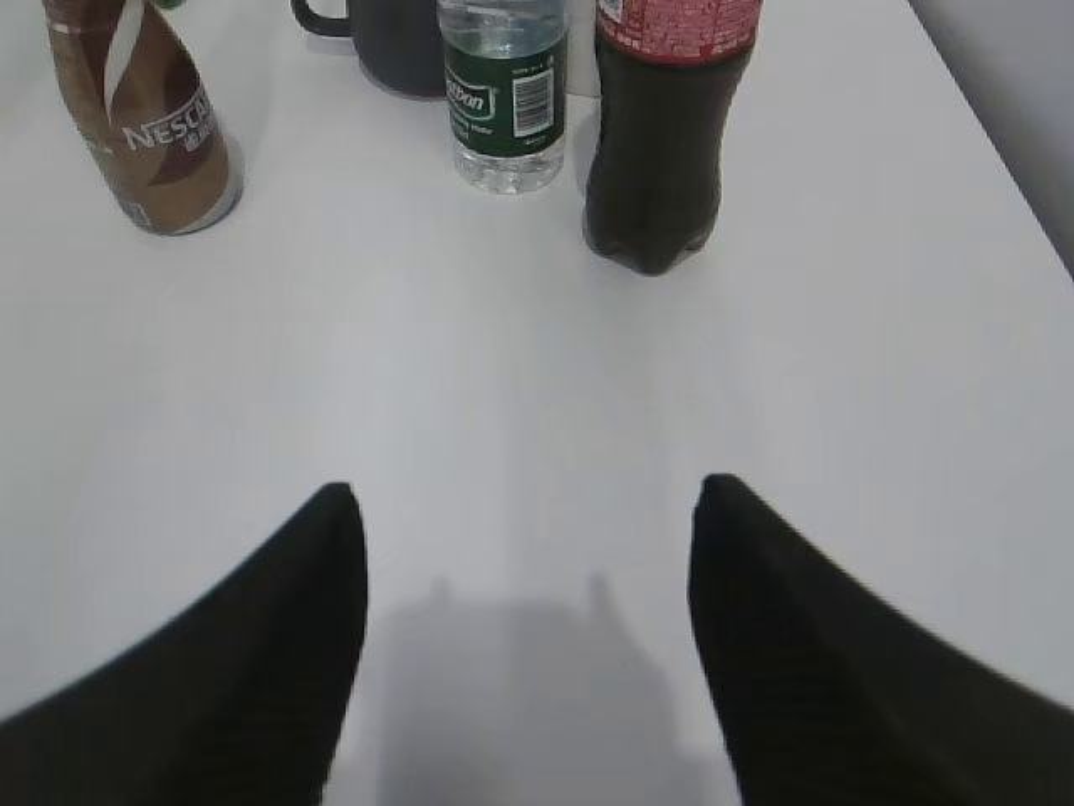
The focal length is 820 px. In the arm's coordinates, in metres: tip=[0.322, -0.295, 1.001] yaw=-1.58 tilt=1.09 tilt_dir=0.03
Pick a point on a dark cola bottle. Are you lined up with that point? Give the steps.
Dark cola bottle: pixel (663, 126)
Going straight down, the gripper lands at: (564, 789)
Gap right in the picture ≈ 0.046 m
Gap up in the picture ≈ 0.204 m
Picture right, in the arm's axes = (cos(yaw), sin(yaw)) = (cos(-1.58), sin(-1.58)) = (-0.009, -1.000)
Picture up, in the arm's axes = (-sin(yaw), cos(yaw)) = (1.000, -0.009)
Move = gap right × picture right + gap up × picture up = 0.046 × (-0.009, -1.000) + 0.204 × (1.000, -0.009) = (0.204, -0.048) m
Goal = tip + move = (0.322, -0.295) + (0.204, -0.048) = (0.526, -0.343) m
Distance to move = √(0.204² + (-0.048)²) = 0.210 m
Lined up (within 0.02 m)? 0.210 ≥ 0.02, so no
